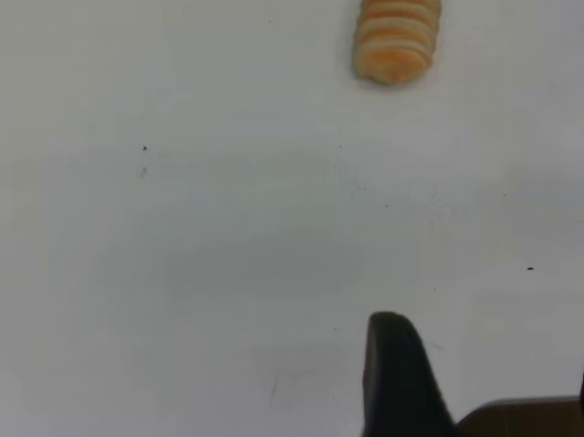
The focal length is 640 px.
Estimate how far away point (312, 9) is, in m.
0.570
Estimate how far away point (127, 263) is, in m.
0.464
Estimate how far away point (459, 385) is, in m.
0.418
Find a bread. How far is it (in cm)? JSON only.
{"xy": [398, 16], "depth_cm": 51.3}
